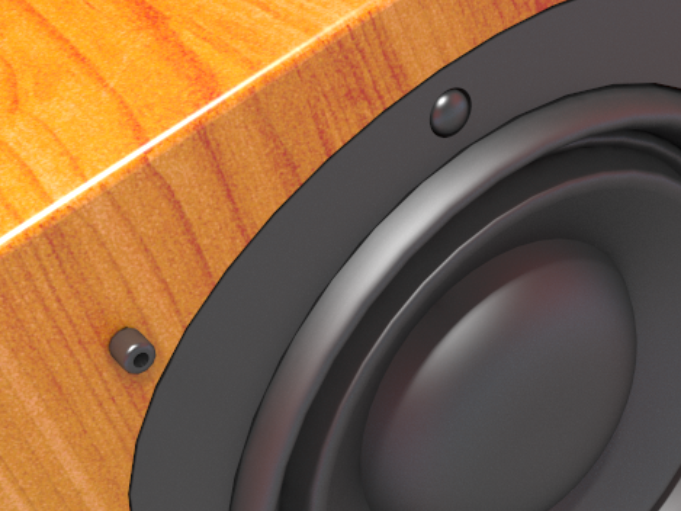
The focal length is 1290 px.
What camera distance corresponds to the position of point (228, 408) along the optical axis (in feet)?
1.17

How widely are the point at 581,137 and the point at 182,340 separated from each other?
132 mm

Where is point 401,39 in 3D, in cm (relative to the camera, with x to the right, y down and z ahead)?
(2, -6, 33)

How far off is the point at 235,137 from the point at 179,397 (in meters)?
0.07

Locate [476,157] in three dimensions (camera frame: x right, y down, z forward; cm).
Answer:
(4, -3, 36)

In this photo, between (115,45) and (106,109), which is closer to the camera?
(106,109)

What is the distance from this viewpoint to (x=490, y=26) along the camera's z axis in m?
0.35

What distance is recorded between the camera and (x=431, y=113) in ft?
1.15

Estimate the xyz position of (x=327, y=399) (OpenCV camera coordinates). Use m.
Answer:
(0.00, 0.04, 0.38)

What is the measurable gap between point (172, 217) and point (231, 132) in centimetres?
3

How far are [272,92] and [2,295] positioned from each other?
0.08 m

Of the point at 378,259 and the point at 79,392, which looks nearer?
the point at 79,392

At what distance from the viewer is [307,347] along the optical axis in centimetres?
36

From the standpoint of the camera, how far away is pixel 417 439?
42 centimetres

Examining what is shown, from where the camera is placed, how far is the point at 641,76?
15.5 inches

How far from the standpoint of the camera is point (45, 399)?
12.6 inches

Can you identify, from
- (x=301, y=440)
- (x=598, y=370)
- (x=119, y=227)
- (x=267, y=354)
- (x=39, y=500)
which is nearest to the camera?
(x=119, y=227)

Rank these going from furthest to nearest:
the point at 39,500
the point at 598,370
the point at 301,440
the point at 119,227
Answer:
the point at 598,370 → the point at 301,440 → the point at 39,500 → the point at 119,227

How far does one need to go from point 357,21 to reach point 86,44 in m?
0.08

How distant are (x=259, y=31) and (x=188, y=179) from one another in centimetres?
4

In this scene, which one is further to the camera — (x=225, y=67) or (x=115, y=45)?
(x=115, y=45)

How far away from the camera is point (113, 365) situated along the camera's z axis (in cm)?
33

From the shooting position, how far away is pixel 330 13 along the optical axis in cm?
33
